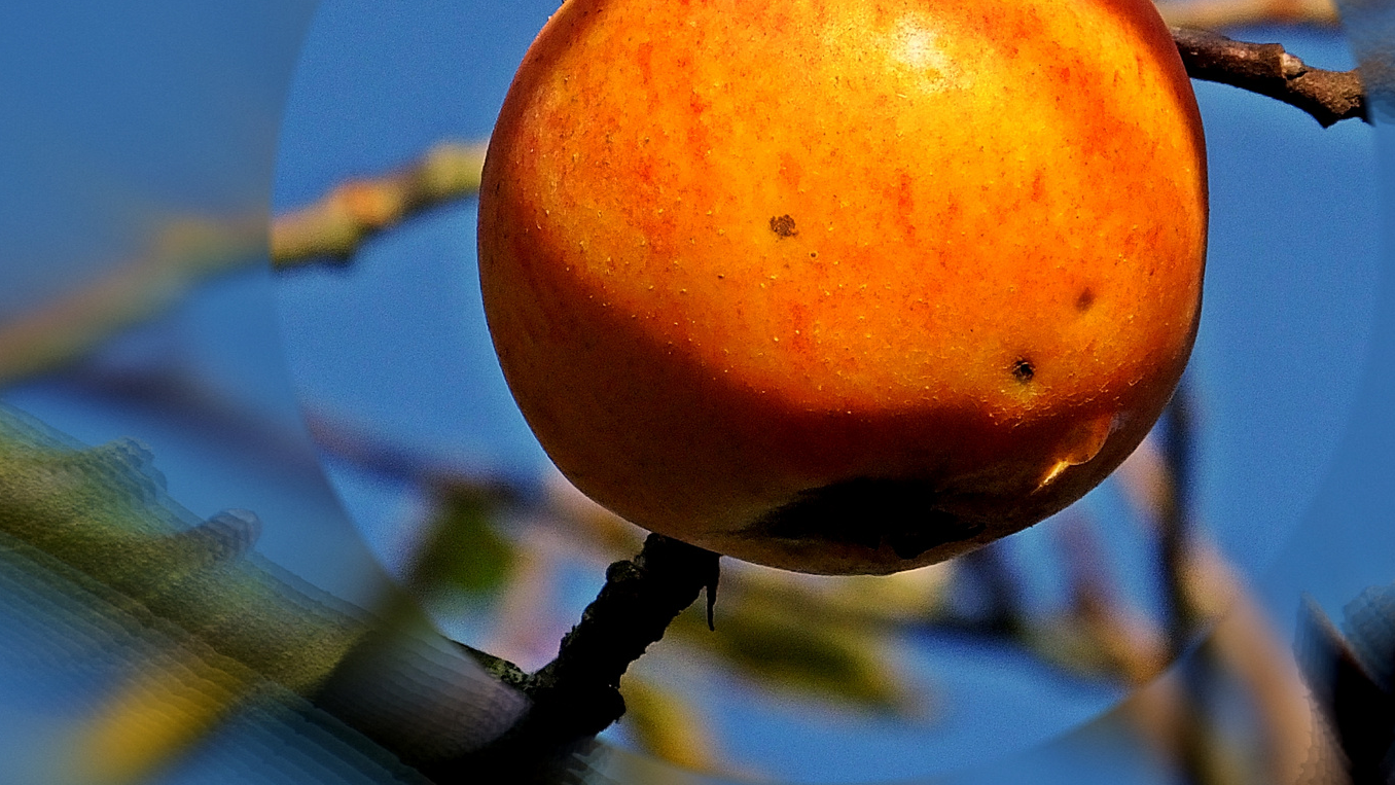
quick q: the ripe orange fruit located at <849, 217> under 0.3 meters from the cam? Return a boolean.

True

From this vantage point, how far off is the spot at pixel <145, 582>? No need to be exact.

0.19 meters

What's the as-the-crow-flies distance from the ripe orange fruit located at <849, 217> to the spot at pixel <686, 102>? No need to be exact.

0.02 meters

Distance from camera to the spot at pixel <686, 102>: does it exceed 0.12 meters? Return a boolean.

True

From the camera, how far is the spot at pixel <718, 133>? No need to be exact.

0.21 meters

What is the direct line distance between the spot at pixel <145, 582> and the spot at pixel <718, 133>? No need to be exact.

0.06 meters

